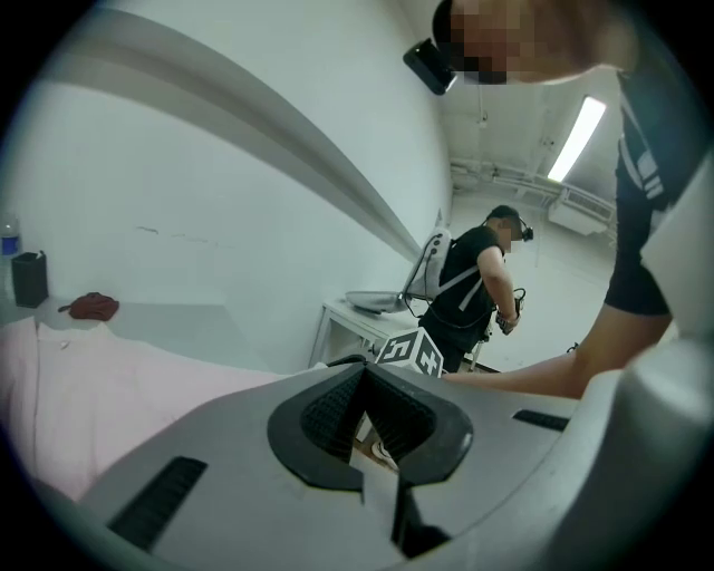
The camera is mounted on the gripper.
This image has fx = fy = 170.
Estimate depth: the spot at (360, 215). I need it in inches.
roughly 40.5 inches
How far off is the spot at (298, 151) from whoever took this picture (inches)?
roughly 22.0 inches
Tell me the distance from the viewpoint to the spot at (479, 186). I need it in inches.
roughly 90.8 inches
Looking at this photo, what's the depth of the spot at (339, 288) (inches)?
roughly 43.1 inches
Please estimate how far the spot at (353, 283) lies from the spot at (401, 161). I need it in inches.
roughly 35.7 inches
